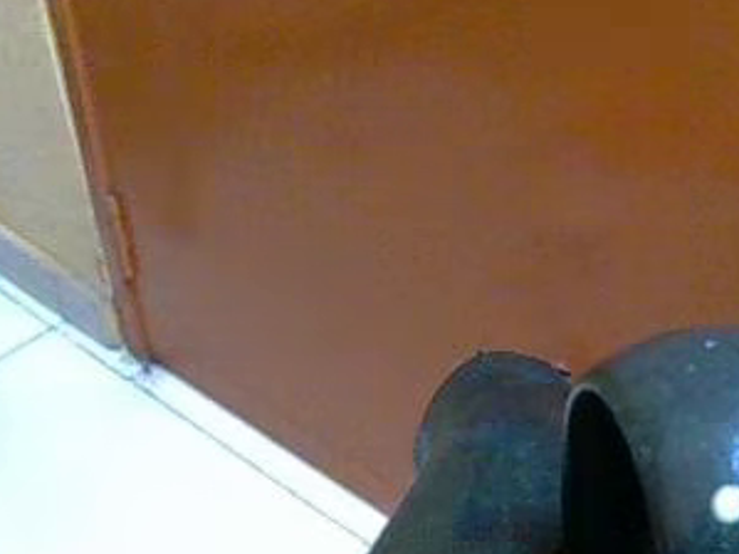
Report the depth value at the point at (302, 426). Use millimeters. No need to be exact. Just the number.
993
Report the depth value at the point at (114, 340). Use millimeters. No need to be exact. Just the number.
1144
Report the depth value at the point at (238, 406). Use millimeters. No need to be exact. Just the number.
1060
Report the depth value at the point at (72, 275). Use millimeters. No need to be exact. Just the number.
1157
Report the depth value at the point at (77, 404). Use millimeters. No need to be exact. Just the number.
1097
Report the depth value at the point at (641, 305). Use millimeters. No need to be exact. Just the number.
612
